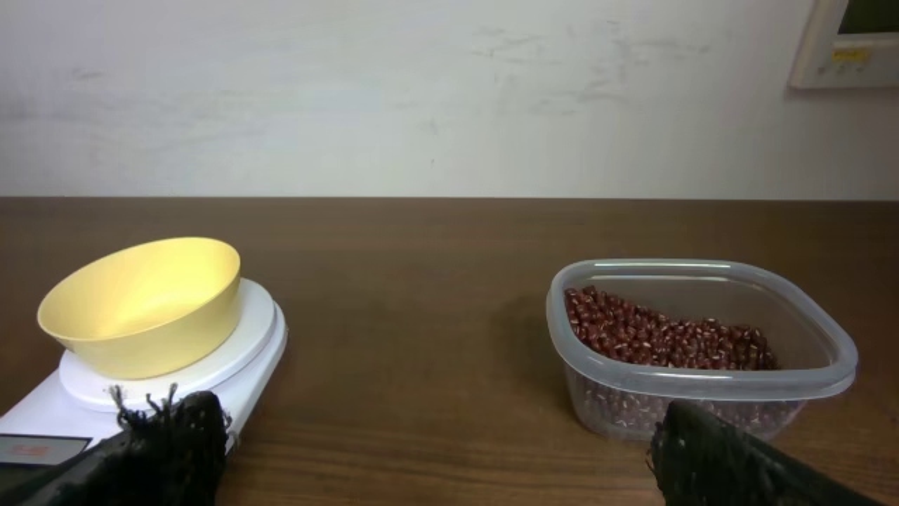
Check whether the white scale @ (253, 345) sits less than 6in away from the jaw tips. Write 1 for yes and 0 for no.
0
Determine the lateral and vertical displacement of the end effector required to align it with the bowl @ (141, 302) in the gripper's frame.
9.2in left, then 4.2in down
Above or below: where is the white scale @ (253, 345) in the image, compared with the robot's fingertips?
above
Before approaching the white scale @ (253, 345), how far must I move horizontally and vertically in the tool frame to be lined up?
5.3in left, then 4.7in down
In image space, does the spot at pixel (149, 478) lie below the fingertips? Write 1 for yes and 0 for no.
1
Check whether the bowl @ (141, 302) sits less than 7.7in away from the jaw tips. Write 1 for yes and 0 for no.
0
